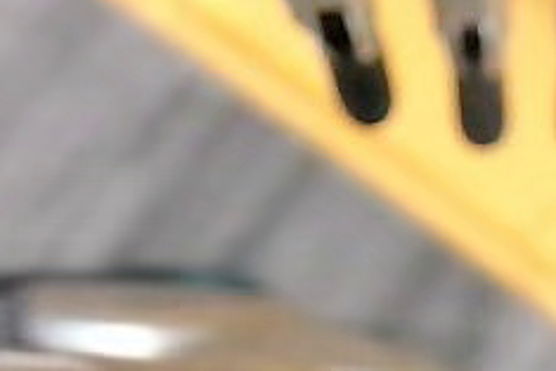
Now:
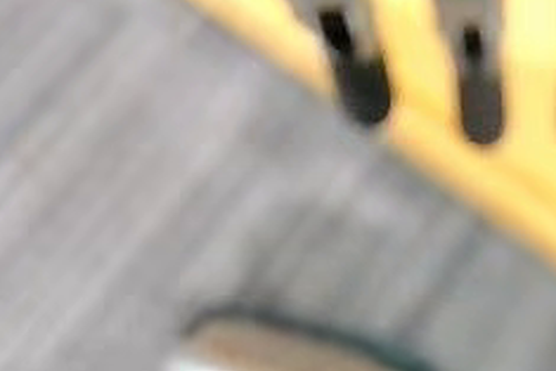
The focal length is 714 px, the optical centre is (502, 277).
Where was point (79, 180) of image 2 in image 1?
out of view
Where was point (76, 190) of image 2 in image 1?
out of view
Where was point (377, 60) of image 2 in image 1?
on the gripper
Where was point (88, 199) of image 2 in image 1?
out of view
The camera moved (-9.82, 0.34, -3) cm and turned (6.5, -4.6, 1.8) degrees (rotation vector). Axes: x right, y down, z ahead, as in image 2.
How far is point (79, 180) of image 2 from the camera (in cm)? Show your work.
In image 1: out of view, so can't triangulate
Estimated depth ≈ 51.7 cm
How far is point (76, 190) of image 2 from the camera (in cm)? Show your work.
In image 1: out of view, so can't triangulate
Estimated depth ≈ 51.6 cm
